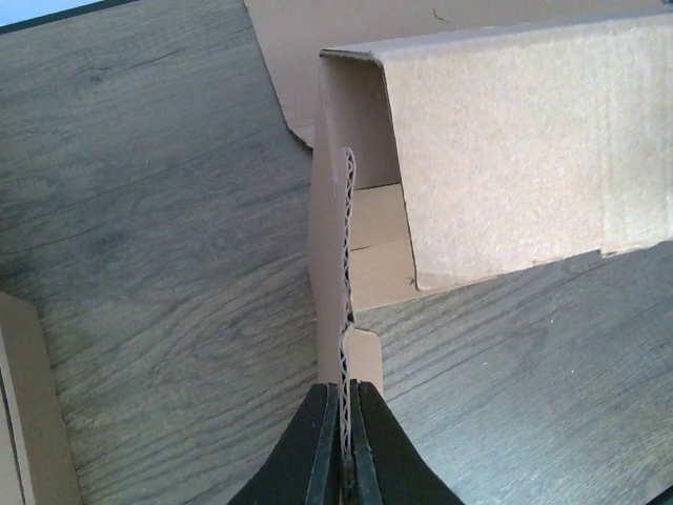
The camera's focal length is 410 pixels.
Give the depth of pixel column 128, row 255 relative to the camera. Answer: It's 38.4 cm away.
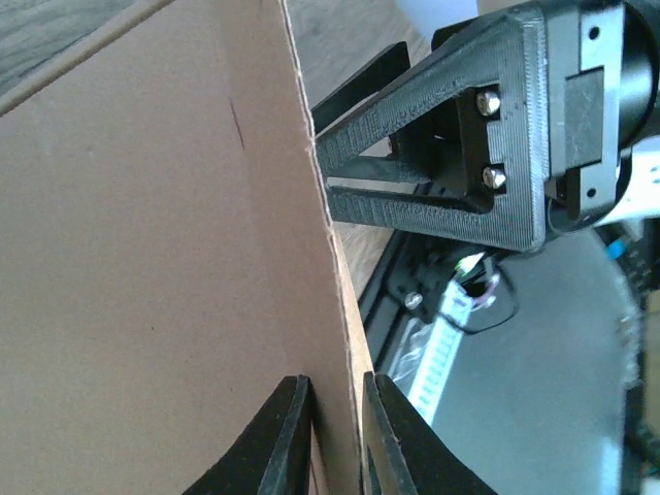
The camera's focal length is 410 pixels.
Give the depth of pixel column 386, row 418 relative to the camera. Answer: It's 6.9 cm away.
